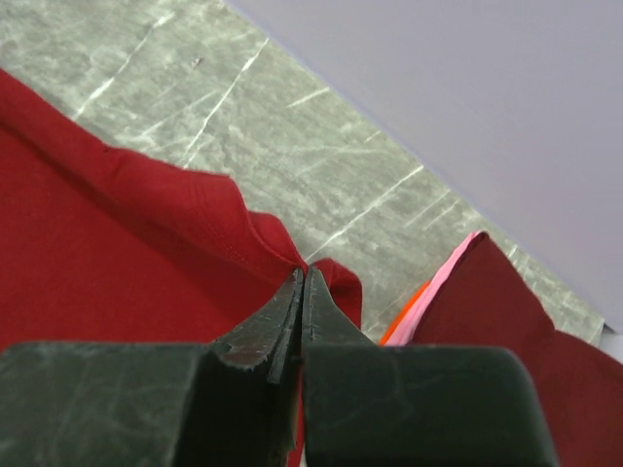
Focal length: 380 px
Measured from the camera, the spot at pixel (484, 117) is 15 inches away.
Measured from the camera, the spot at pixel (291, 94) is 17 inches away.
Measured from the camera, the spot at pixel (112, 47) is 15 inches away.
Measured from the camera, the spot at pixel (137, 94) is 15 inches away.
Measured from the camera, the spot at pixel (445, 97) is 16 inches away.
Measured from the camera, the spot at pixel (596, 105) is 13 inches away.
